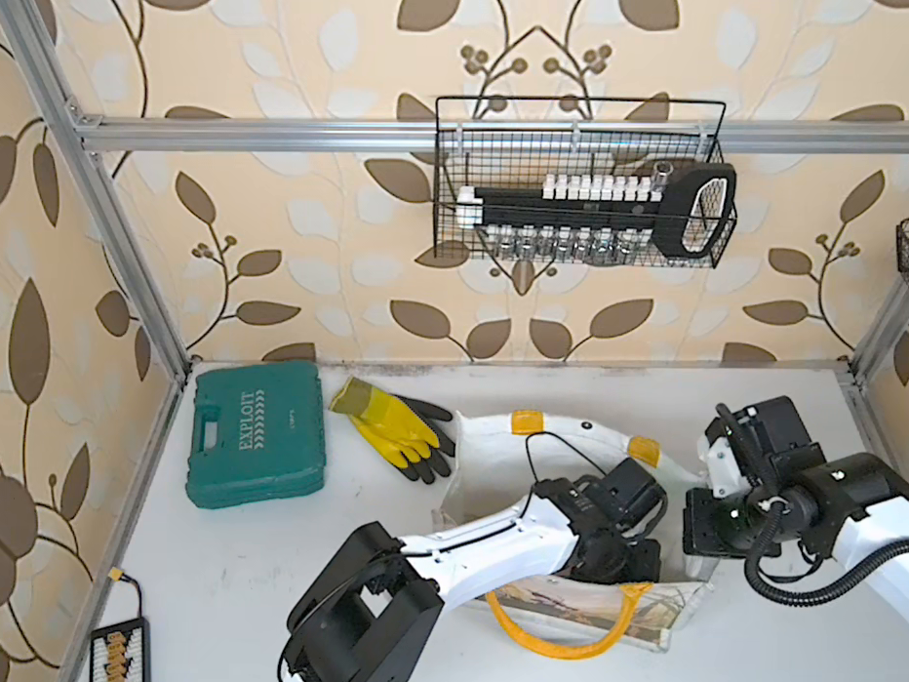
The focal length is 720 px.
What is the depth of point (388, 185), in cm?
100.7
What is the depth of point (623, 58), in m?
0.876
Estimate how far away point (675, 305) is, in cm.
117.4
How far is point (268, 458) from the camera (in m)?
1.050
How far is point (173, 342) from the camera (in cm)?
121.5
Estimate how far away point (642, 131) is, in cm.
91.4
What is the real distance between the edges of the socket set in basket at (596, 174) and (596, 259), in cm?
10.4
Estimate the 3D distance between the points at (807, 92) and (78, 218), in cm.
98.0
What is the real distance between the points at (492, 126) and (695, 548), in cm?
58.7
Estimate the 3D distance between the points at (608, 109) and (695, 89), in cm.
11.1
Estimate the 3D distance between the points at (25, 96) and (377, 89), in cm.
42.9
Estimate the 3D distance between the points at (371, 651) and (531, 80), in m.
0.718
